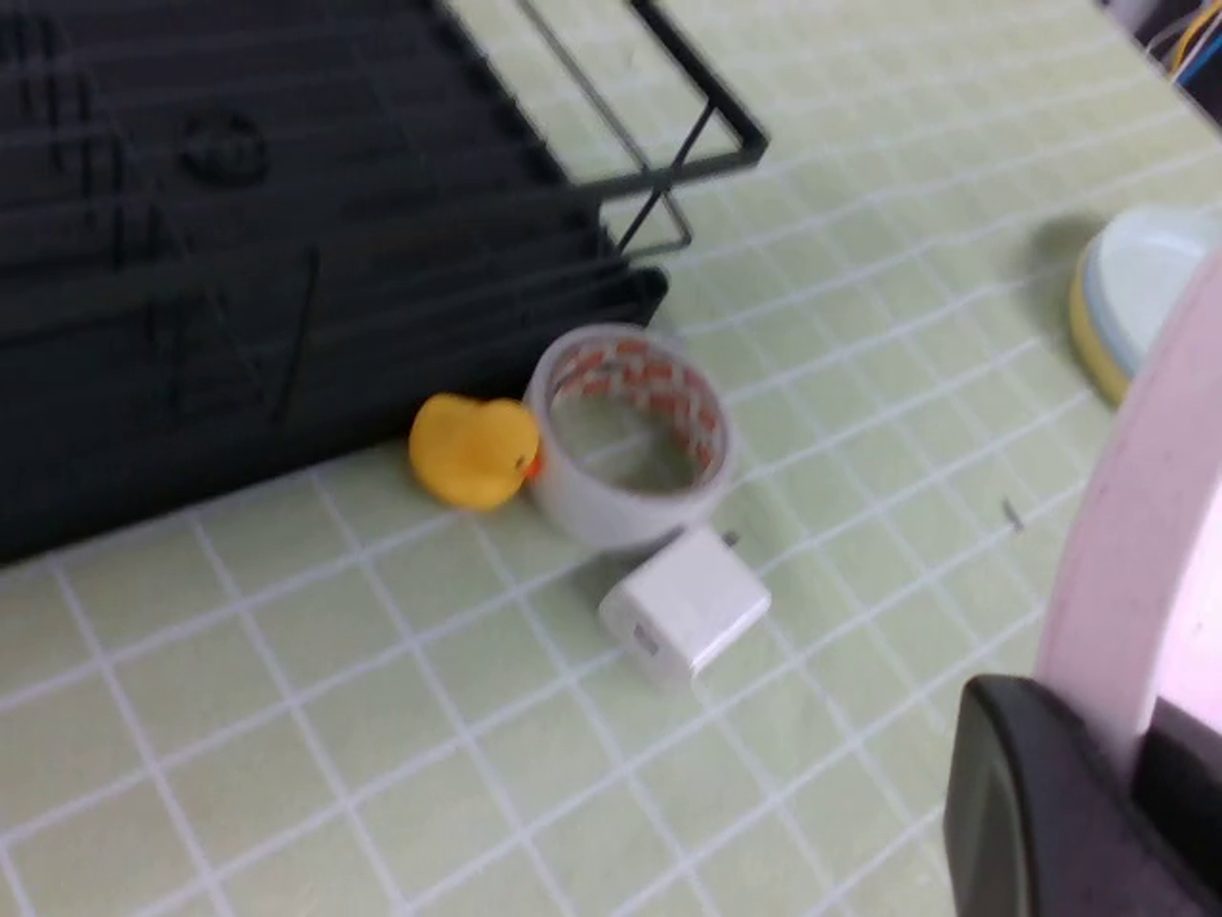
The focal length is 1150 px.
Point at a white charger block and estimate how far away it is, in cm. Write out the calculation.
Location: (694, 597)
Opposite edges: (631, 652), (738, 556)
Size in pixels = sqrt((738 - 631)**2 + (652 - 556)**2) = 144 px
Real size ~ 6.0 cm
Distance from the camera = focal length * real size / size in pixels = 1150 * 6.0 / 144 = 47.9 cm
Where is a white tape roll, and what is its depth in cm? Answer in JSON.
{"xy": [600, 362], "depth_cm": 51.4}
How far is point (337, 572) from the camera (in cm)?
43.6
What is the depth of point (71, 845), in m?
0.356
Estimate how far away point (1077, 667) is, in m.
0.108
